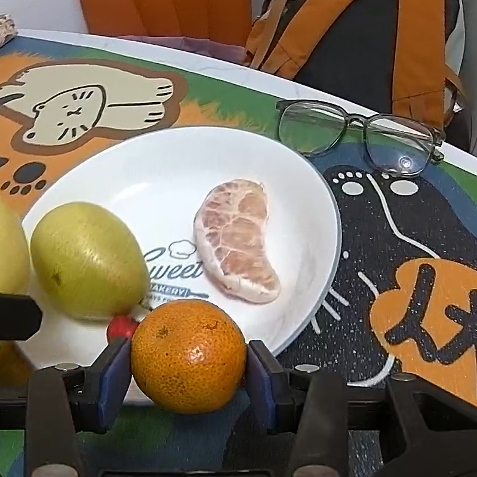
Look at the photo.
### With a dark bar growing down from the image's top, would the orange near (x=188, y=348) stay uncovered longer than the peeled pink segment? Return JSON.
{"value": "yes"}

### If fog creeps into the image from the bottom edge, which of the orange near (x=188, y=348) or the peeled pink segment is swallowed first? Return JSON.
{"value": "the orange"}

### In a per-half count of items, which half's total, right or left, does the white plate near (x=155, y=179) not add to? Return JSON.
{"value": "right"}

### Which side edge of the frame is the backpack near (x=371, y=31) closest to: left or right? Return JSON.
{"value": "right"}

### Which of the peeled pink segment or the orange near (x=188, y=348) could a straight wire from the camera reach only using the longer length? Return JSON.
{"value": "the peeled pink segment"}

